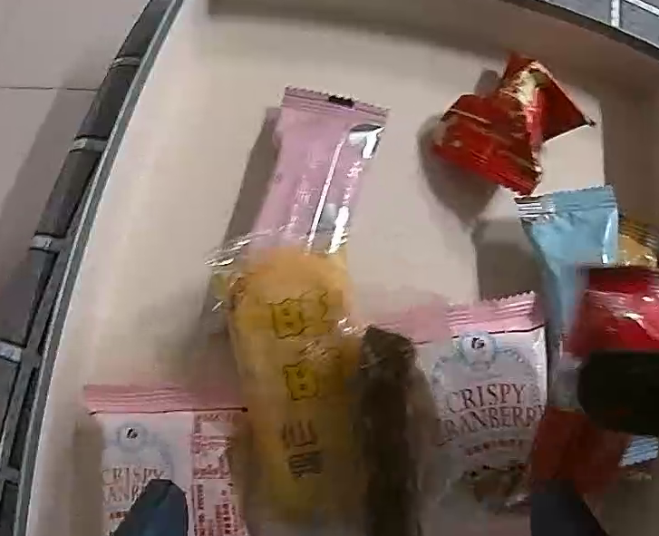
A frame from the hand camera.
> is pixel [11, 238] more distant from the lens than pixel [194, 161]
Yes
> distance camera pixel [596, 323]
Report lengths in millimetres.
125 millimetres
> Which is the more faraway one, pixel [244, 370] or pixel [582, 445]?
Pixel [244, 370]
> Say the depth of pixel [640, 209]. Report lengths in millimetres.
206 millimetres
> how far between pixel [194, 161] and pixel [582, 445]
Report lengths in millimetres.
166 millimetres
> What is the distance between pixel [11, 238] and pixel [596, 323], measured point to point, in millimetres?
877 millimetres
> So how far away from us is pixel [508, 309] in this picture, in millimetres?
175 millimetres
